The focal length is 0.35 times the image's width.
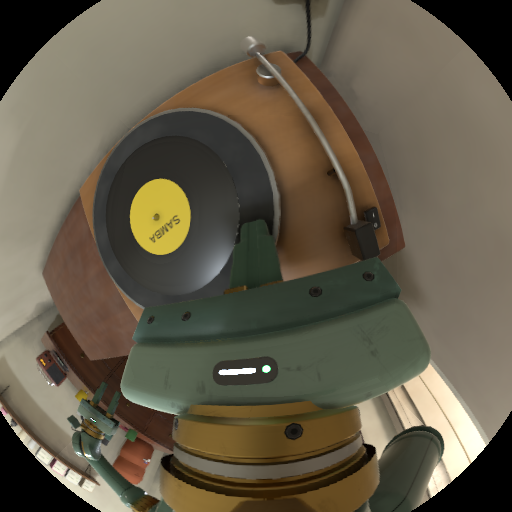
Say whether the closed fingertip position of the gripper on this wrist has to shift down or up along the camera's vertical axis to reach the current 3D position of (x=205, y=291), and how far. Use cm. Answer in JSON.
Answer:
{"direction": "down", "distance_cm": 5.8}

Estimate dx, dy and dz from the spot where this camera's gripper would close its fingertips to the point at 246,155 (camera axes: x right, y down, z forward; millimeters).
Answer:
(-8, -70, -6)

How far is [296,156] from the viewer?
0.504ft

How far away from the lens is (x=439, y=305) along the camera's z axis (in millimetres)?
222

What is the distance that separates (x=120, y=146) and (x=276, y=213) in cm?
20.7

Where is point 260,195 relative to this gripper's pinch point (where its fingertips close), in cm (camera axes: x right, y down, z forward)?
(0.4, -3.3, 0.3)

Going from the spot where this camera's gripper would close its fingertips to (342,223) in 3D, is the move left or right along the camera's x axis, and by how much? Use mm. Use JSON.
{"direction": "right", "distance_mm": 88}

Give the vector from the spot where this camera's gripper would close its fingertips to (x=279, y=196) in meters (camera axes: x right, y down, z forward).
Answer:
(0.021, -0.033, 0.004)

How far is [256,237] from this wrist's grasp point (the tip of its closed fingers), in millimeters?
29

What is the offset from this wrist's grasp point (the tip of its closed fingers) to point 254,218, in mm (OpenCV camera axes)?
(-1, -13, 9)

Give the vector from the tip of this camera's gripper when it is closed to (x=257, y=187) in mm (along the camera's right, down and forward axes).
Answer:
(1, -40, 1)

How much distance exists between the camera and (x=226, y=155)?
0.147 m

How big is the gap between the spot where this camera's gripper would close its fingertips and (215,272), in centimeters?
5.9

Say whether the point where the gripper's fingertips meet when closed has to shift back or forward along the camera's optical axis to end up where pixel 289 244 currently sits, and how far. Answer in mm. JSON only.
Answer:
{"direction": "forward", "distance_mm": 25}

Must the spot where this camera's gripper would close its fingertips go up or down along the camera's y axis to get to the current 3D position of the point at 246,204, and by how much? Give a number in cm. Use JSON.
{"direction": "up", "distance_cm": 2.5}

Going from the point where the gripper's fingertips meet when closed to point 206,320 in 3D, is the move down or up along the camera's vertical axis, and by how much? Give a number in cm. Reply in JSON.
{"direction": "down", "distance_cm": 4.5}

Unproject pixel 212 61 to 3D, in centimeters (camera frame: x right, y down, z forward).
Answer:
(-6.5, -28.9, 14.8)

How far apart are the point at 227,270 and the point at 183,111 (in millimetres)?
177

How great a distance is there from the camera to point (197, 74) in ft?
0.542

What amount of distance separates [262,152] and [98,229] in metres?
0.226
